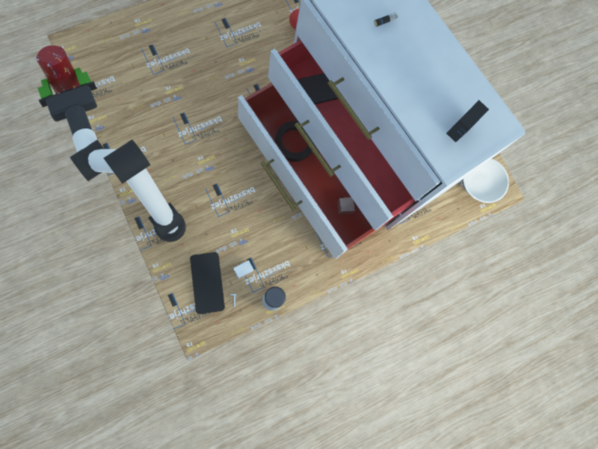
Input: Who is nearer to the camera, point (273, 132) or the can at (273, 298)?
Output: The can at (273, 298).
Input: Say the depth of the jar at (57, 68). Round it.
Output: 1.2 metres.
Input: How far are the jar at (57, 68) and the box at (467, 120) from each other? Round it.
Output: 0.9 metres.
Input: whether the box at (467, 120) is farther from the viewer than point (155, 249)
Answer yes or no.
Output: No.
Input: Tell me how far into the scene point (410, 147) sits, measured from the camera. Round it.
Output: 1.1 metres.
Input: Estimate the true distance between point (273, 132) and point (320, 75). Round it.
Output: 0.2 metres.
